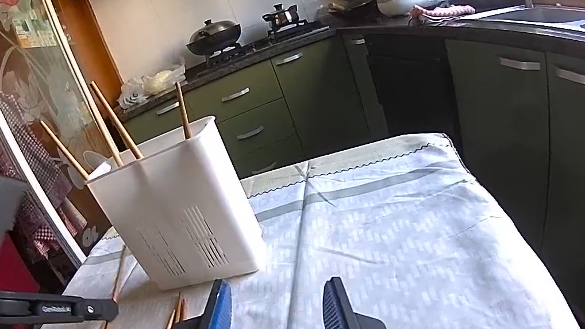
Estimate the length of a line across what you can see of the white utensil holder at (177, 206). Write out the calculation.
Physical size ≈ 16.4 cm
Edge pixels: (146, 142), (205, 281)
Size in pixels = √((205 − 146)² + (281 − 142)²) = 151 px
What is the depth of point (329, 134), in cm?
193.8
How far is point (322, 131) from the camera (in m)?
1.921
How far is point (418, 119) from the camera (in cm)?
130.1
